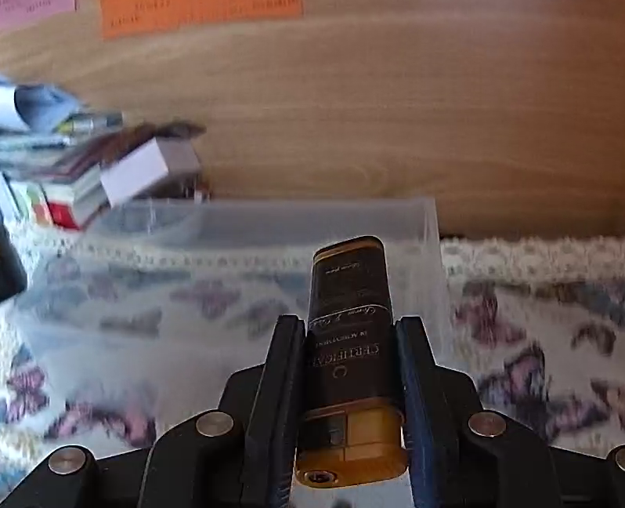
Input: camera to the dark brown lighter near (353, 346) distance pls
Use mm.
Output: Approximately 111 millimetres.
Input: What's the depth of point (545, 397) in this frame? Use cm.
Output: Approximately 26.2 centimetres.
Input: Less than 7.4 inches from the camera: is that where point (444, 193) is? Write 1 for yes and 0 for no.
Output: 0
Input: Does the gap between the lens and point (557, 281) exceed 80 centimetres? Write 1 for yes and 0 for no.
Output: 0
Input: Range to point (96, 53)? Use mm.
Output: Approximately 432 millimetres.
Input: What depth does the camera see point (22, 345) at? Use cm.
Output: Approximately 33.8 centimetres.
